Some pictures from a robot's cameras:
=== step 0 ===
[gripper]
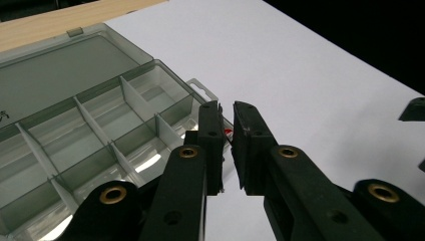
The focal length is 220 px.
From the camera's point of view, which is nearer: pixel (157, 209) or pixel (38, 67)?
pixel (157, 209)
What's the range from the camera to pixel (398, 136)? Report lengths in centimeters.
roughly 30.6 cm
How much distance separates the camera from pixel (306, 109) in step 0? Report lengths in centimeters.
roughly 30.5 cm
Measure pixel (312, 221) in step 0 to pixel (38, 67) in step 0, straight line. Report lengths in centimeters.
roughly 32.5 cm
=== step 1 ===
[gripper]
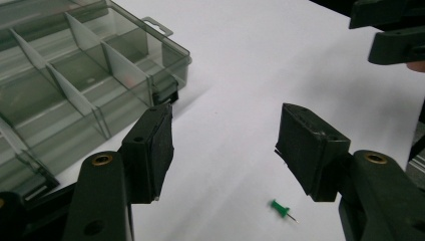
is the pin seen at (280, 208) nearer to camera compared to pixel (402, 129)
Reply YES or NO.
YES
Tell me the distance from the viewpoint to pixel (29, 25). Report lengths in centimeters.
roughly 20.1 cm
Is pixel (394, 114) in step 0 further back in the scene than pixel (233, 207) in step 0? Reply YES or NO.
YES
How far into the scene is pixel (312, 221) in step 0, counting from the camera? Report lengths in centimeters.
roughly 4.9 cm
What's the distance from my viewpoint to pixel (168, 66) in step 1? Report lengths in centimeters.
roughly 18.7 cm
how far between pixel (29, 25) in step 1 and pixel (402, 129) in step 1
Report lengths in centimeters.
roughly 39.6 cm
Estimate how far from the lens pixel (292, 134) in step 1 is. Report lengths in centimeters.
roughly 9.4 cm
